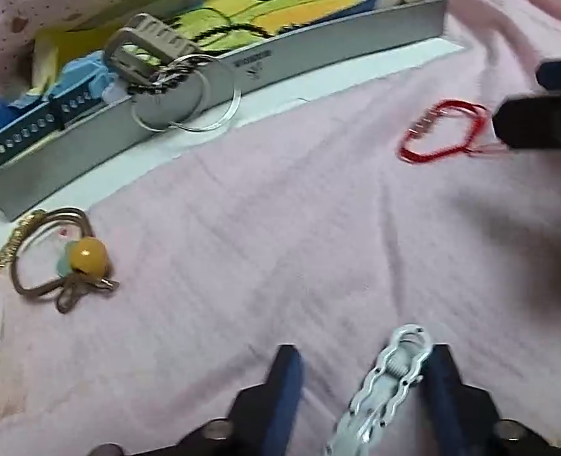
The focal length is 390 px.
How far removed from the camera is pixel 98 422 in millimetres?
110

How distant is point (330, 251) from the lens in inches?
5.57

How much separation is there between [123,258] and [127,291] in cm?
1.8

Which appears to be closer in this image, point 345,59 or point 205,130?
point 205,130

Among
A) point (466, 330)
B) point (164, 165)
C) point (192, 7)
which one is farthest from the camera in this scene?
point (192, 7)

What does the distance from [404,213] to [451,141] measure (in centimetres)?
5.6

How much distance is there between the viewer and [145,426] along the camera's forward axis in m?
0.11

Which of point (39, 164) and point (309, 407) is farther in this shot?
point (39, 164)

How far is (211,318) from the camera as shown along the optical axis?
131 mm

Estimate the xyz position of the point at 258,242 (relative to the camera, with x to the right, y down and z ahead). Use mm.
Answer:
(-9, 6, 150)

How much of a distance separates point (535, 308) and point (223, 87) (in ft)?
0.65

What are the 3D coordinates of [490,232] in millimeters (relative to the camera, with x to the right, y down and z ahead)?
(80, 1, 134)

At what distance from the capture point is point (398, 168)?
165 millimetres

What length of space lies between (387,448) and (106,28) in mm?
443

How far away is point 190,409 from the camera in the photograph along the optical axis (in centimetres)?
11.0

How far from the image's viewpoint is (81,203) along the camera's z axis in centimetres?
19.2

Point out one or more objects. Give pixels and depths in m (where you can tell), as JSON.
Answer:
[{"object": "white chain", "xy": [380, 407]}, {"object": "tray", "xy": [256, 68], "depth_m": 0.222}]

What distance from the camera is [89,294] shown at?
14.9 centimetres
